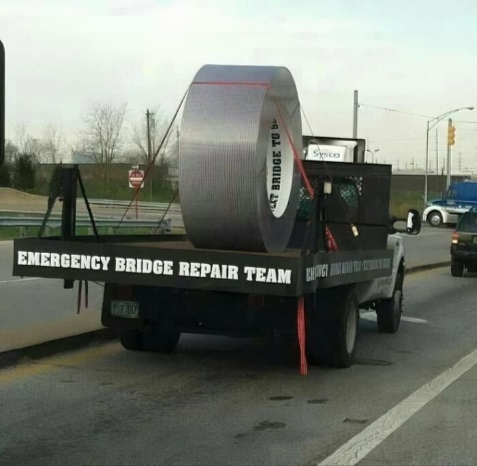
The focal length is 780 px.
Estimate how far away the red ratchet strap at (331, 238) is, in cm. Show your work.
Edge pixels: (326, 225), (334, 251)
Real size ≈ 28.2 cm
Size in the image = sqrt((334 - 326)^2 + (251 - 225)^2) = 27 px
Depth = focal length * real size / size in the image = 780 * 28.2 / 27 = 814.7 cm
